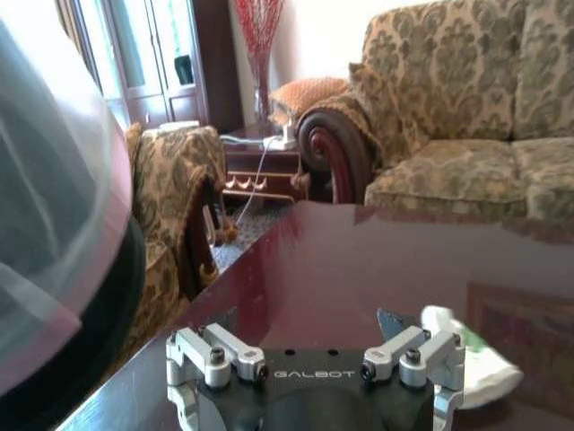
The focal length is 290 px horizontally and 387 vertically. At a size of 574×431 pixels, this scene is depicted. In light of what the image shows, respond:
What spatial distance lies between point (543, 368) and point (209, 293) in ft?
1.643

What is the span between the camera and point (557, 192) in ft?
2.893

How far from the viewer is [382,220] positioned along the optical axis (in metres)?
0.733

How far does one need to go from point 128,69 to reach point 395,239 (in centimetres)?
281.9

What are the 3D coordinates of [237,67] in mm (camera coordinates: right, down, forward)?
(-454, -967, 2474)

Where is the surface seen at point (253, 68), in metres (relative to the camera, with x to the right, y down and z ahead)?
(-0.275, -0.834, 2.148)

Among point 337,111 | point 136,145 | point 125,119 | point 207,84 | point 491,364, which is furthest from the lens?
point 125,119

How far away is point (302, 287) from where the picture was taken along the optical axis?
53.5 centimetres

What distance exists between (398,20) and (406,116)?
49.0cm

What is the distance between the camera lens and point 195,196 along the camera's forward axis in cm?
100.4

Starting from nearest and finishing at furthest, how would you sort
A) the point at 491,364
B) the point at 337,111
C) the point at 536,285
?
the point at 491,364
the point at 536,285
the point at 337,111

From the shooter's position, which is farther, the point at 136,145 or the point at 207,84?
the point at 207,84

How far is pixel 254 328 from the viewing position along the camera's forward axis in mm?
460

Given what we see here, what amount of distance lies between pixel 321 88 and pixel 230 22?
1108 millimetres

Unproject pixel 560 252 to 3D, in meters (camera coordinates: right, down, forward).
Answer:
(0.489, 0.045, 0.527)

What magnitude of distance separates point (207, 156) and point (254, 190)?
1.981 ft

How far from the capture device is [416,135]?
139.2 centimetres

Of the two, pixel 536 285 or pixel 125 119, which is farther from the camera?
pixel 125 119

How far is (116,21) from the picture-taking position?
2.549 meters

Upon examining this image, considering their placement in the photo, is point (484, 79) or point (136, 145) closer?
point (136, 145)

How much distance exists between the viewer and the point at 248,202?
1774mm

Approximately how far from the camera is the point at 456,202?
3.334 ft

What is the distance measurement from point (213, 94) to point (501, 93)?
6.076 ft
